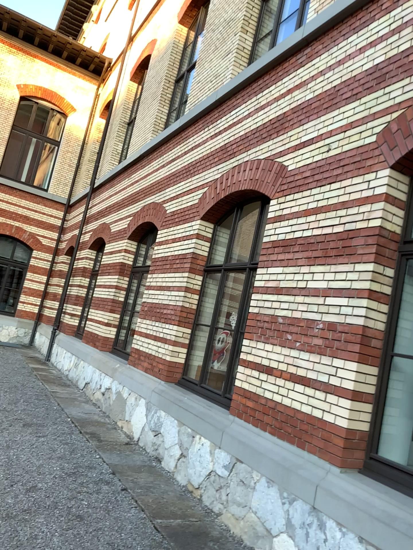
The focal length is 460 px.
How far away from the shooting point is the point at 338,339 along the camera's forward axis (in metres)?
3.70

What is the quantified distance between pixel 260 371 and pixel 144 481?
1690 millimetres

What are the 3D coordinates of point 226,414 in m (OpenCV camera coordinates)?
(0.21, 1.50, 4.69)

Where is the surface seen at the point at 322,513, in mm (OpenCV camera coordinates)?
(829, 1736, 3230)

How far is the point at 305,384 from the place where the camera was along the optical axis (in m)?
3.83

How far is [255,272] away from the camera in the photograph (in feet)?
16.0

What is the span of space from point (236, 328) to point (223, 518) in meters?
1.81

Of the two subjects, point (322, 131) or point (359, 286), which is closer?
point (359, 286)

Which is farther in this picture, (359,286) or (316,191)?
(316,191)

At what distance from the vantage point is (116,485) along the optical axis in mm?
4484

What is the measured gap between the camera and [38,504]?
3773 mm

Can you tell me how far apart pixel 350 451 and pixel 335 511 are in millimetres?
430

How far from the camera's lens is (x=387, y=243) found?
3.51m

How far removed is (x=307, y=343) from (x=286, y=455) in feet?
3.07

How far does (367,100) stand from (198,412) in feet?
11.6

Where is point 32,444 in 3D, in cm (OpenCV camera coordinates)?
(-190, 193, 500)

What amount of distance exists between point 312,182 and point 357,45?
135cm

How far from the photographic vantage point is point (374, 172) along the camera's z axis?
12.3 ft

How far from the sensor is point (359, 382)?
134 inches

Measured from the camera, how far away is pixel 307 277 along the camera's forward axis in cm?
418
